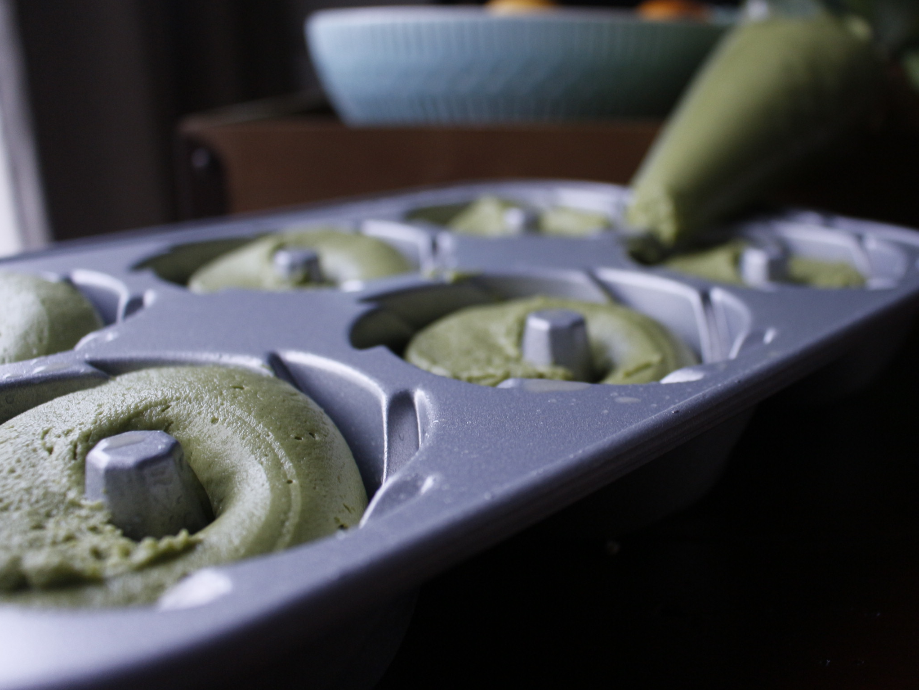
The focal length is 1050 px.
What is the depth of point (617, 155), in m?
0.671
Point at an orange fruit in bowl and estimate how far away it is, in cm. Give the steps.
Location: (521, 1)
Edge pixels: (486, 3), (557, 0)
Apparent size = sqrt((557 - 486)**2 + (3 - 0)**2) = 71 px
Physical size ~ 5.0 cm
Depth = focal length * physical size / apparent size = 1050 * 5.0 / 71 = 73.9 cm
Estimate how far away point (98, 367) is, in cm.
36.5
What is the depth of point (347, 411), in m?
0.365
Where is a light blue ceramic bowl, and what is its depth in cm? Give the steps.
Location: (501, 63)
Edge pixels: (312, 59), (697, 63)
Apparent size = sqrt((697 - 312)**2 + (63 - 59)**2) = 385 px
Physical size ~ 25.1 cm
Depth = focal length * physical size / apparent size = 1050 * 25.1 / 385 = 68.5 cm
